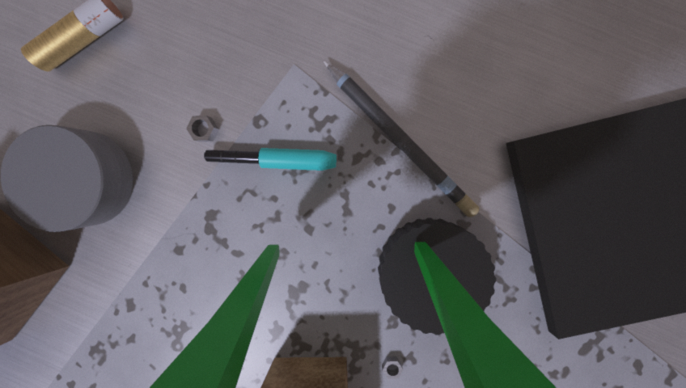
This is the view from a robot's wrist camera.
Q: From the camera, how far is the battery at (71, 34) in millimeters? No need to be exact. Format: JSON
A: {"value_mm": 162}
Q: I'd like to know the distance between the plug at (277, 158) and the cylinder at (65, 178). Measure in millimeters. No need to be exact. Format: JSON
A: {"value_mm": 103}
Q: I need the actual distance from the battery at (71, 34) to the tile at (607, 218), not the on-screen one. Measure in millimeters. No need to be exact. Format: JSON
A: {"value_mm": 284}
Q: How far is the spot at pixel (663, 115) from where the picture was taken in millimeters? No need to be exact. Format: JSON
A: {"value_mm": 154}
